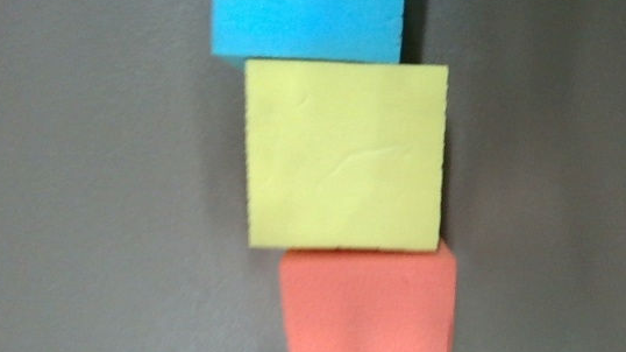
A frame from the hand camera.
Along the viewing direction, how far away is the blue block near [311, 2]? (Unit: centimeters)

That's 14 centimeters.

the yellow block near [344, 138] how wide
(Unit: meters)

It measures about 0.06 meters.

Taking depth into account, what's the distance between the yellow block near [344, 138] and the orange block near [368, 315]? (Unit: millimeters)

They're about 62 millimeters apart.

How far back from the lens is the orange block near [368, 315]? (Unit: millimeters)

Approximately 159 millimeters.

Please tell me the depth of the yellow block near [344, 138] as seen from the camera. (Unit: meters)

Estimated at 0.15 meters.

